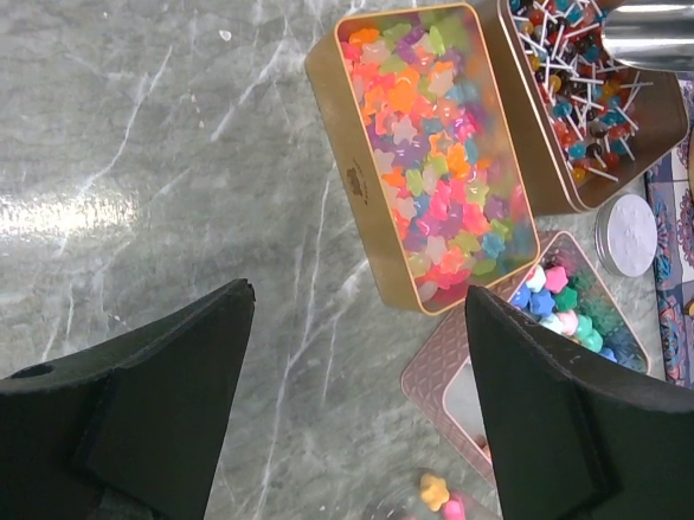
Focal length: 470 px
Query: Compared with the jaws, is the shiny metal scoop on the left or the right?
Result: Right for the shiny metal scoop.
Query: How much further along its pointing direction must the tool tip go to reach the level of the shiny metal scoop?
Result: 18.0 cm in the pointing direction.
